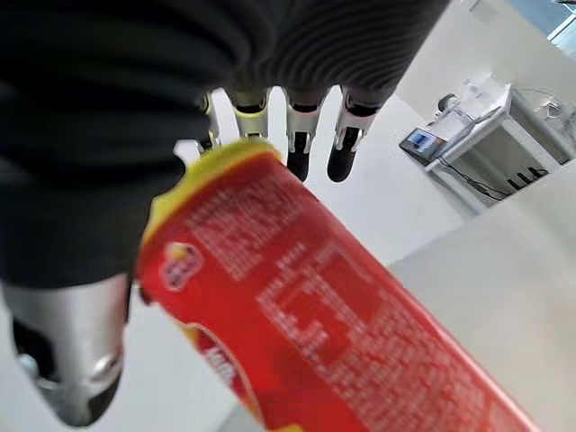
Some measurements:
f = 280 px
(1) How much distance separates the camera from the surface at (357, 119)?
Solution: 13.1 centimetres
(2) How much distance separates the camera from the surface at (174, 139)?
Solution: 5.7 centimetres
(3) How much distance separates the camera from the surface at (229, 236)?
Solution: 9.9 centimetres
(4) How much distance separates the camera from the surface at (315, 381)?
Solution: 8.8 centimetres
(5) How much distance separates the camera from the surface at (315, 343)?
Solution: 9.1 centimetres
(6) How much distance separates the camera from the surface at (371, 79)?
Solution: 8.5 centimetres
